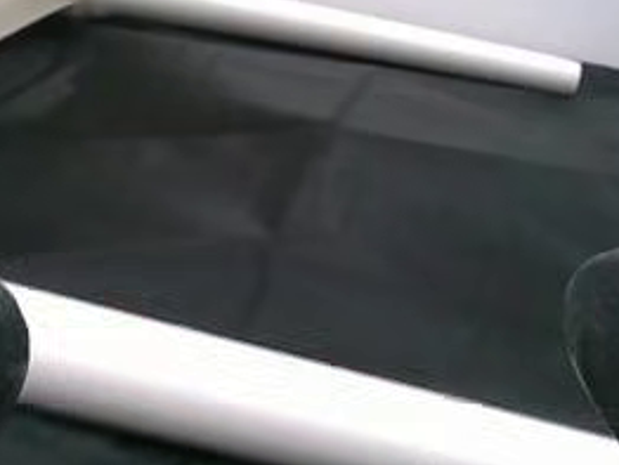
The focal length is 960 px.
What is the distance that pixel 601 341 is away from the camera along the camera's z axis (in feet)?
0.325

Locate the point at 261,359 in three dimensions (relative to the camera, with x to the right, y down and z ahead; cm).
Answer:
(-1.5, 3.7, 28.0)

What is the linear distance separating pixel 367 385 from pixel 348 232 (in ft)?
0.557

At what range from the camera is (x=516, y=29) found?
2.386ft

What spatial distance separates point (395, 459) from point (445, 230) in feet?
0.693

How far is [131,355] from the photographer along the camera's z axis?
27.4 centimetres

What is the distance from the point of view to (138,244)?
1.317 feet

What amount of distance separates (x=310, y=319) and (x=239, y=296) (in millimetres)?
29

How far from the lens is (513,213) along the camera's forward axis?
0.500 m

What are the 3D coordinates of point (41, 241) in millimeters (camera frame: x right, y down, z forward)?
(-112, 4, 389)

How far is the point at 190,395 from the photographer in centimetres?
27.1

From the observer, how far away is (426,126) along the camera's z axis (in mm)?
601

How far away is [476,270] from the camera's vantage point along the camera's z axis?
432 millimetres

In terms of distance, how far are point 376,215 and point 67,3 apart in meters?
0.300

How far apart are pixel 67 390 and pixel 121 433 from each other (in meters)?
0.025

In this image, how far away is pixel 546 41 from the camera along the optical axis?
0.728 m

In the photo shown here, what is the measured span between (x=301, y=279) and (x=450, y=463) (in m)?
0.140

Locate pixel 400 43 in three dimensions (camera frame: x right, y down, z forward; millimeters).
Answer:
(65, -138, 703)
